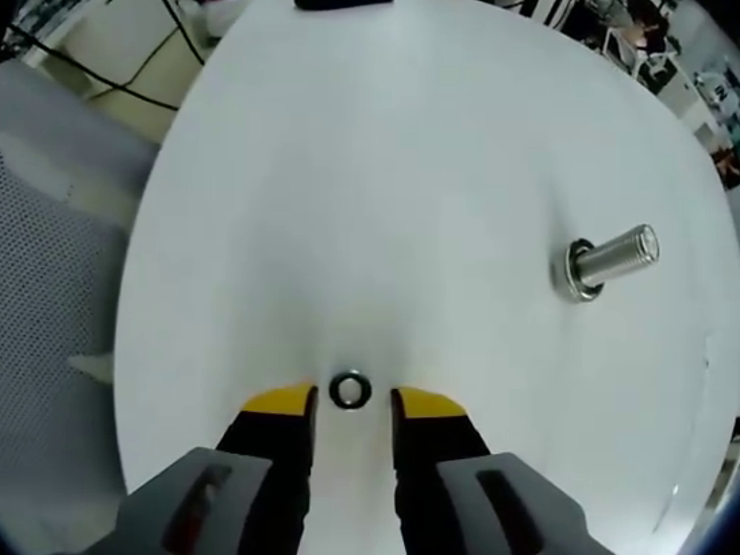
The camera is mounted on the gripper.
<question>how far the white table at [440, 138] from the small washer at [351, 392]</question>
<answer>About 14.9 cm.</answer>
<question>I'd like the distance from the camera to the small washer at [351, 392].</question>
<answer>About 12.1 cm.</answer>
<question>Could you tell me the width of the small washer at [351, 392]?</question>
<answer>About 2.0 cm.</answer>
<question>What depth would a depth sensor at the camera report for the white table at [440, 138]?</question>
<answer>About 15.5 cm.</answer>
